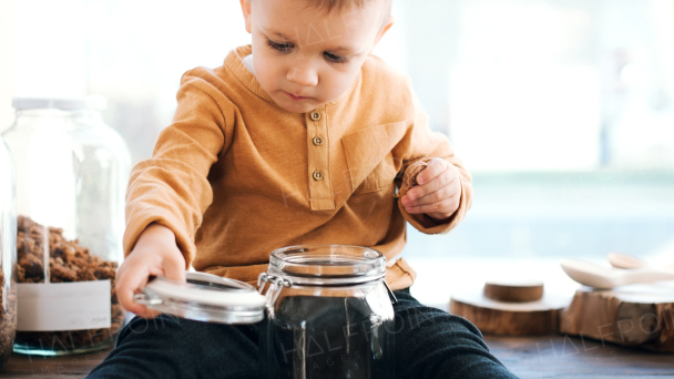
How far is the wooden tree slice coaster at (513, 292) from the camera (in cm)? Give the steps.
Edges: (483, 292), (544, 291)
Real size: about 7.8 cm
Size in pixels = sqrt((544 - 483)^2 + (292 - 291)^2) = 61 px
Focal length: about 950 px
Distance = focal length * real size / size in pixels = 950 * 7.8 / 61 = 121.5 cm
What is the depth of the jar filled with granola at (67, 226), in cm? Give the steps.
Edges: (63, 97), (78, 353)
Real size: about 31.3 cm
Size in pixels = sqrt((78 - 63)^2 + (353 - 97)^2) = 256 px
Distance = focal length * real size / size in pixels = 950 * 31.3 / 256 = 116.2 cm
